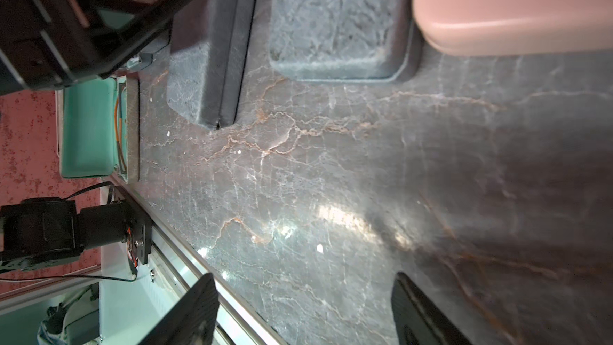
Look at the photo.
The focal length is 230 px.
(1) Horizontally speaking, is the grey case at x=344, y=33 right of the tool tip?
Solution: yes
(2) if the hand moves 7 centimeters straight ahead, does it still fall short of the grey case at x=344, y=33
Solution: no
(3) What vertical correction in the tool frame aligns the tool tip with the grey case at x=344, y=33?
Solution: On the wrist cam picture, the grey case at x=344, y=33 is away from where the fingers aim, vertically, by 8.7 centimeters up.
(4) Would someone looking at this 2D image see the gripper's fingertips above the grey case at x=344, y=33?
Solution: No.
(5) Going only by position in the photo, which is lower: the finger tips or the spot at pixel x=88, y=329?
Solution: In the photo, the spot at pixel x=88, y=329 appears lower than the finger tips.
